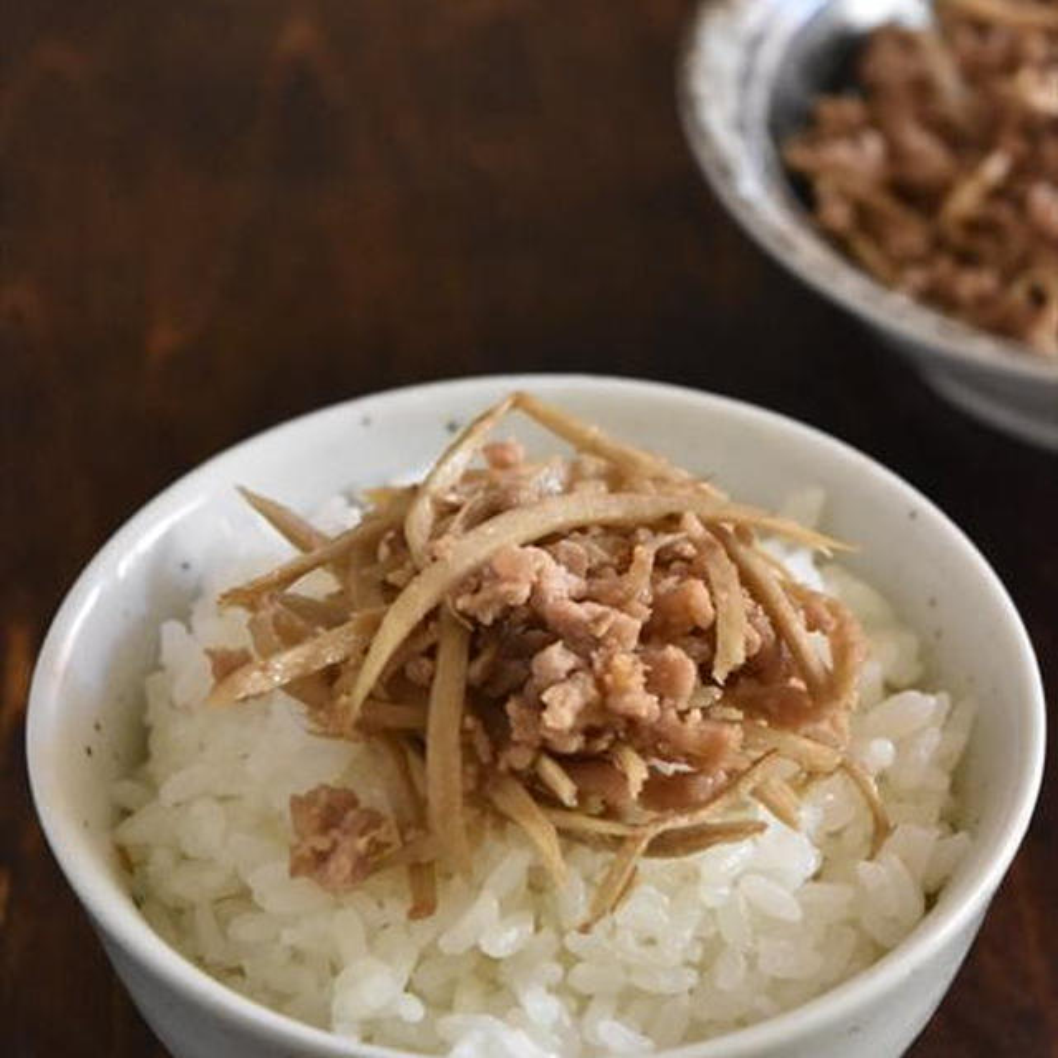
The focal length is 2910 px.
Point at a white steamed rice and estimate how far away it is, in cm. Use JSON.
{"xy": [511, 906], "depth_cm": 33.3}
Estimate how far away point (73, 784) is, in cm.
34.3
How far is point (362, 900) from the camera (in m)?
0.334
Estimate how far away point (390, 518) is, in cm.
34.9
